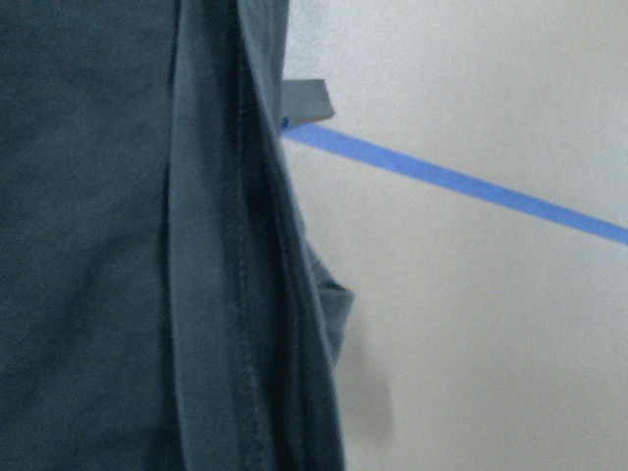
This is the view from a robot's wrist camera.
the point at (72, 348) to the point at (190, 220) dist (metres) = 0.05
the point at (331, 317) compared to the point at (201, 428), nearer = point at (201, 428)
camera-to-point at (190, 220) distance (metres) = 0.15
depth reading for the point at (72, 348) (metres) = 0.13
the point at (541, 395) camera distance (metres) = 0.22
